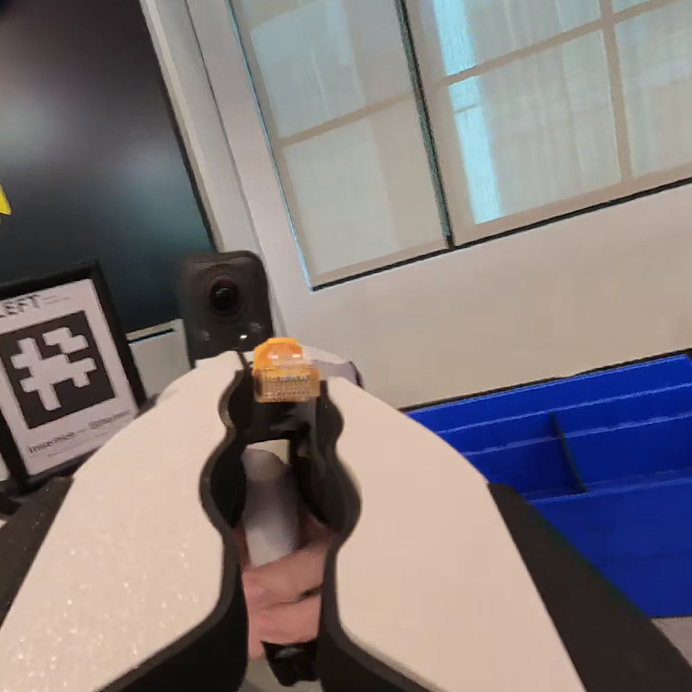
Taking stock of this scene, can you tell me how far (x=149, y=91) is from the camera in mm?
1635

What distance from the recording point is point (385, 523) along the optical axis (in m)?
0.083

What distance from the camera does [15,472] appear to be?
82.7 cm

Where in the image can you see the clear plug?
(287,375)

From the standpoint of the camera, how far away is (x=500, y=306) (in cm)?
292.4

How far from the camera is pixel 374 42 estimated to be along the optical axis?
2854 mm

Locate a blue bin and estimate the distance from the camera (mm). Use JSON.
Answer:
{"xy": [685, 485], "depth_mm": 341}

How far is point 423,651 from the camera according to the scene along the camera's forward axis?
2.55 inches

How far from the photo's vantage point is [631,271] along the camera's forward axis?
2.824 metres

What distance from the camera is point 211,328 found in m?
0.287
